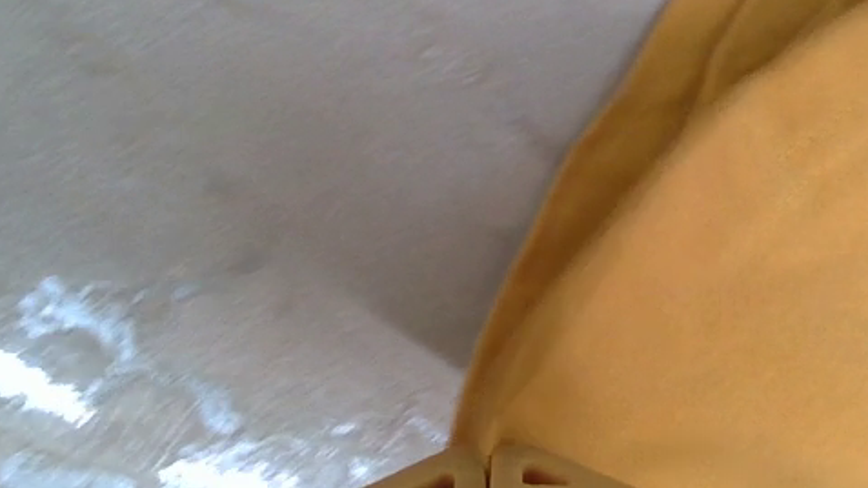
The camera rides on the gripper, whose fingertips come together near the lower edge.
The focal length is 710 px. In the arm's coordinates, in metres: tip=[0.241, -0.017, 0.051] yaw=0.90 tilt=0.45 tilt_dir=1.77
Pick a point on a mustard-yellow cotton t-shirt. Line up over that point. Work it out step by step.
Mustard-yellow cotton t-shirt: pixel (850, 241)
Spot straight below the gripper: (423, 383)
Gap right in the picture: about 0.088 m
Gap up in the picture: about 0.024 m
Picture right, in the arm's axes = (cos(yaw), sin(yaw)) = (cos(0.90), sin(0.90)) = (0.622, 0.783)
Picture up, in the arm's axes = (-sin(yaw), cos(yaw)) = (-0.783, 0.622)
Move = gap right * picture right + gap up * picture up = 0.088 * (0.622, 0.783) + 0.024 * (-0.783, 0.622) = (0.036, 0.084) m
Target = tip + move = (0.241, -0.017) + (0.036, 0.084) = (0.277, 0.067) m
Distance to move = sqrt(0.036^2 + 0.084^2) = 0.091 m
Already lined up (within 0.02 m)? 0.091 >= 0.02, so no
